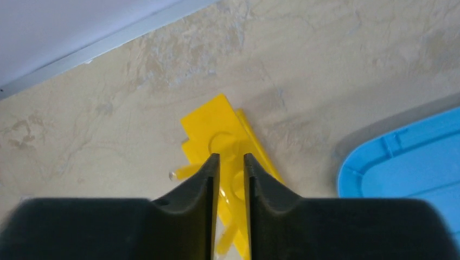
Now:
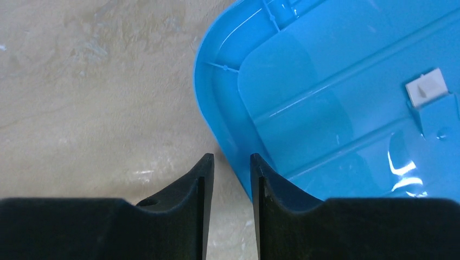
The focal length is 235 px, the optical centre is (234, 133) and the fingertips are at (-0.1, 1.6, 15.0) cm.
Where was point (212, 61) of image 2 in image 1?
[347, 166]
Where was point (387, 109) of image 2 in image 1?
out of view
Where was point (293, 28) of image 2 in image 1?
[401, 157]
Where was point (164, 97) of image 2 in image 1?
[307, 181]
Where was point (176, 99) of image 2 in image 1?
[314, 183]
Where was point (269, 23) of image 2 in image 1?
[385, 151]
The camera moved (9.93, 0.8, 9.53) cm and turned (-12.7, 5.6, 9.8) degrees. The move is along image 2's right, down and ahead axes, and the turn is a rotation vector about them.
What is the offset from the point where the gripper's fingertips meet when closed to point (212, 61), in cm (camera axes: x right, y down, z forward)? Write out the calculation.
In image 1: (347, 166)
Lens distortion: small
Without the rotation = (347, 166) rotated by (12.7, -5.6, -9.8) degrees = (320, 97)
Shift in x = 320 − 212 = 108 px
Pixels from centre = 320 − 234 = 86 px
Depth = (focal length × move right − pixels from centre × move ahead) / shift = (235 × 9.93 − 86 × 9.53) / 108 = (2333.55 − 819.58) / 108 = 1513.97 / 108 = 14.0 cm
Right of the camera = (x − centre x) × depth / focal length = (212 − 234) × 14.0 / 235 = -1.3 cm
Down from the camera = (y − centre y) × depth / focal length = (61 − 133) × 14.0 / 235 = -4.3 cm
From the fingertips = (right, down, depth) − fingertips = (-1.3, -4.3, 14.0) − (-0.1, 1.6, 15.0) = (-1.2, -5.9, -1.0) cm
Between the fingers? no
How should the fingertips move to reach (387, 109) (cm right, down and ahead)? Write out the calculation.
In image 1: out of view, so can't triangulate
Estimated depth ≈ 13.8 cm
Right of the camera = (x − centre x) × depth / focal length = (387 − 234) × 13.8 / 235 = 9.0 cm
Down from the camera = (y − centre y) × depth / focal length = (109 − 133) × 13.8 / 235 = -1.4 cm
From the fingertips = (right, down, depth) − fingertips = (9.0, -1.4, 13.8) − (-0.1, 1.6, 15.0) = (9.1, -3.0, -1.2) cm
Between the fingers? no
